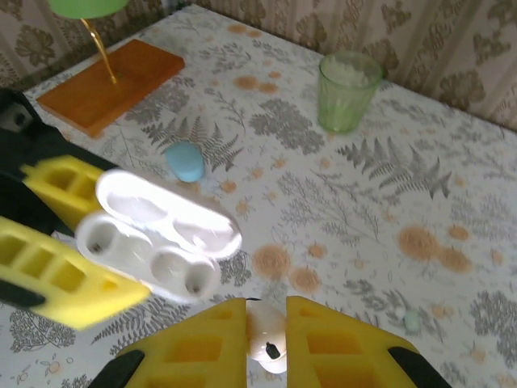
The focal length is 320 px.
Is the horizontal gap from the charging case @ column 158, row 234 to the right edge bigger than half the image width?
Yes
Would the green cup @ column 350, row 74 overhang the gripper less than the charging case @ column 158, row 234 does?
No
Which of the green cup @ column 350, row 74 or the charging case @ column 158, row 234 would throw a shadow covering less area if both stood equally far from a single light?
The charging case
